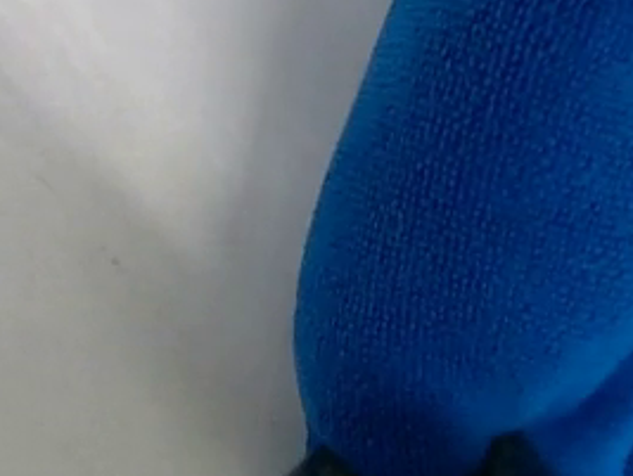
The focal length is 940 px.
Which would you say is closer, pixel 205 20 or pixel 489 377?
pixel 489 377

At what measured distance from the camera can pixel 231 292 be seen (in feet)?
0.517

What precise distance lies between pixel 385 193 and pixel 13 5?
0.209 ft

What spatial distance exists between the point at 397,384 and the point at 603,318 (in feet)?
0.099

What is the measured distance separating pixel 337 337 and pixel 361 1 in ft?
0.201

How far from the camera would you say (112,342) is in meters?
0.154

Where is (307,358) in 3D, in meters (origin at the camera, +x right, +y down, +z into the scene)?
(-0.001, 0.017, 0.129)

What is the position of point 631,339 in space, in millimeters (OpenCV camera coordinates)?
(46, 15, 133)

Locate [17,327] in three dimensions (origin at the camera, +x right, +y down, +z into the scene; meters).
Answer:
(-0.045, 0.014, 0.151)

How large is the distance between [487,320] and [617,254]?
0.067 feet

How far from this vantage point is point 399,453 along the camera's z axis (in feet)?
0.406

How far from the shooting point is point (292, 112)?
15.7 centimetres

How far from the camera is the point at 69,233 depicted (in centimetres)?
15.1

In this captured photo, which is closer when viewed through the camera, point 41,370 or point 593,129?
point 593,129

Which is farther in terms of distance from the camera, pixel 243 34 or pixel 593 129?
pixel 243 34

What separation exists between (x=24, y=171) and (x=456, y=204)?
6.8 centimetres

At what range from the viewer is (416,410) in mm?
123

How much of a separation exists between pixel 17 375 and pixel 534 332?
0.265ft

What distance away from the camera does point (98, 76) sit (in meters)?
0.150

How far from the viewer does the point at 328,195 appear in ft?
0.422

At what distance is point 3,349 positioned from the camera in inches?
5.94
